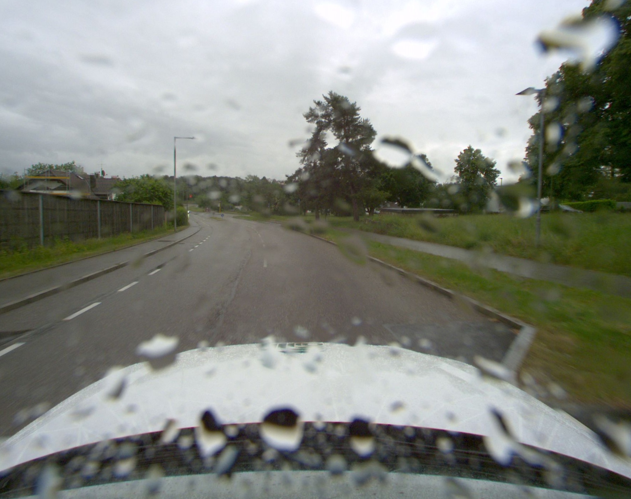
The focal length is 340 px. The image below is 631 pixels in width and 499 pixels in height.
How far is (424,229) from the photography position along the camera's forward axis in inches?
722

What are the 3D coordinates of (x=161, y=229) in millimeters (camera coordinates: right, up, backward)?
(-12674, 1588, -27413)

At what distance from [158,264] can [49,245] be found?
206 inches

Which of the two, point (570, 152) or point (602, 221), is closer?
point (602, 221)

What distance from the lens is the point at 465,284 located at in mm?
6750

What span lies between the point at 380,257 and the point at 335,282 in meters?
3.50

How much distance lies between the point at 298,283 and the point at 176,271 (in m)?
4.19

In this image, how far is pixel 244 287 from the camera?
7.31 meters

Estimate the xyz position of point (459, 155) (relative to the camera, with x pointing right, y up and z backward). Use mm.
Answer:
(19764, 12876, -48271)

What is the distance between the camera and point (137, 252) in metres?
13.6

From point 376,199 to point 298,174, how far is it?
57.6 ft

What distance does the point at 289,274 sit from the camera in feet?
29.2

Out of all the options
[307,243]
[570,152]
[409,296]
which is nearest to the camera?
[409,296]

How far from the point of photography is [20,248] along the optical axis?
34.1 ft

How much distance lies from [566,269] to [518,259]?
156cm

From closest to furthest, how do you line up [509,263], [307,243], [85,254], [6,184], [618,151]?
[509,263] → [85,254] → [307,243] → [618,151] → [6,184]

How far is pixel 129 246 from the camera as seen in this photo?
52.4 ft

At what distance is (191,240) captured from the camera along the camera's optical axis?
70.8ft

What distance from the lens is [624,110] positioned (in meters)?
19.1

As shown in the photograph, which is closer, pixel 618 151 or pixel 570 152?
pixel 618 151

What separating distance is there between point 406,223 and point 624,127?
12.3 metres

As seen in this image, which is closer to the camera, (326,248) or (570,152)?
(326,248)

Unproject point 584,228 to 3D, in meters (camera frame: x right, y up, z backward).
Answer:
(8.82, 0.76, -12.10)
